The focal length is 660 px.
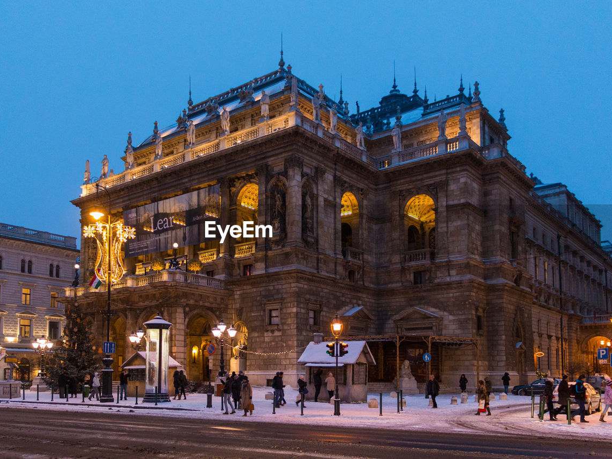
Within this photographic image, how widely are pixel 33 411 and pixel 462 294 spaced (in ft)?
94.4

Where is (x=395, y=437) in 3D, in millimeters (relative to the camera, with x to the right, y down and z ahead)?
(2412, 5577, 17900)

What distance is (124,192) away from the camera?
181 feet

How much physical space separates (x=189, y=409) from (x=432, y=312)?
78.2 ft

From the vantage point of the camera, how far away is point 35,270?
7052cm

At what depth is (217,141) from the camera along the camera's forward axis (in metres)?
49.2

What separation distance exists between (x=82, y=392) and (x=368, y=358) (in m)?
18.4

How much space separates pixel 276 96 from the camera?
5081 cm

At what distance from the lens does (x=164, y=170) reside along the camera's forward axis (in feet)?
168

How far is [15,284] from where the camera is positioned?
67811 mm

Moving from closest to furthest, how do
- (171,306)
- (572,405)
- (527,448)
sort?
1. (527,448)
2. (572,405)
3. (171,306)

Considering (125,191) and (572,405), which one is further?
(125,191)

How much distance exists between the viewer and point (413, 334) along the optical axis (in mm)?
42846

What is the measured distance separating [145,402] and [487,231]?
28252 millimetres

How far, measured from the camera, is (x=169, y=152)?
5844cm

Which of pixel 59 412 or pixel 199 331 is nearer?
pixel 59 412

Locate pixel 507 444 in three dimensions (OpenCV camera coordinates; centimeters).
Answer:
(490, 523, 1627)

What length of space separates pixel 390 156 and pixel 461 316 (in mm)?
13692

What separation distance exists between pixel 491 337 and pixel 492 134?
56.8ft

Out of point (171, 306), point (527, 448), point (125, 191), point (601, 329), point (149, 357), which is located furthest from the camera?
point (601, 329)

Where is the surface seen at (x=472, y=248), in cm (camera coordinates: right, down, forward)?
(1167, 136, 4692)

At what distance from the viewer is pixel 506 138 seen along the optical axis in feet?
192

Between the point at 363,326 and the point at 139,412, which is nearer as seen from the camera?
the point at 139,412
